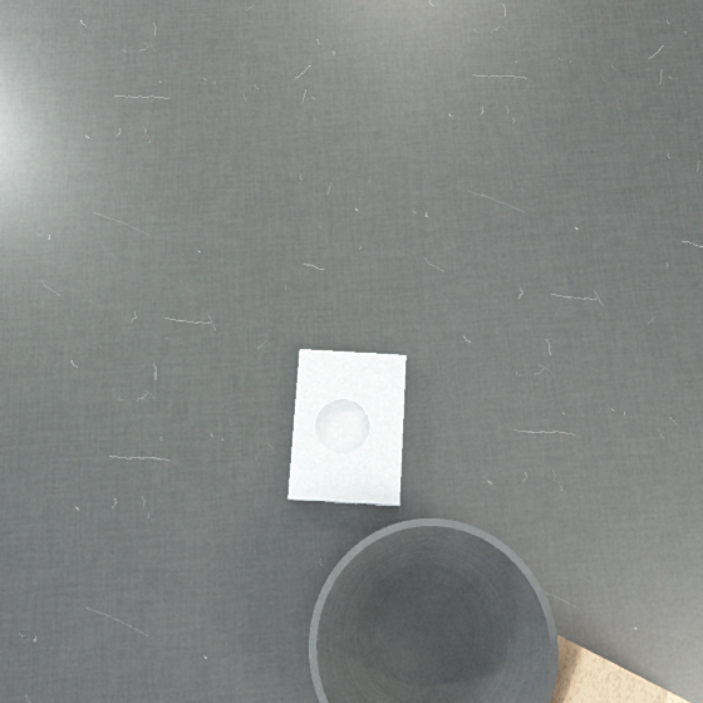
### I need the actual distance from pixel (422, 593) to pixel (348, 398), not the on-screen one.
approximately 117mm

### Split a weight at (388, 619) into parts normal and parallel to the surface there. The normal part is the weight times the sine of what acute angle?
approximately 90°

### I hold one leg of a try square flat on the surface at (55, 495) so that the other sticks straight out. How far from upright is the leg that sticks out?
approximately 0°

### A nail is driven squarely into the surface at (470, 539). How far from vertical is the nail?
approximately 72°

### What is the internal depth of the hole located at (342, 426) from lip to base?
approximately 4mm

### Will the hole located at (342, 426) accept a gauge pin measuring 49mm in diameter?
no

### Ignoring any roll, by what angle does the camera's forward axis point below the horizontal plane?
approximately 76°

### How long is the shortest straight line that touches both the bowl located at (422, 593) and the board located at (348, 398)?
approximately 27mm

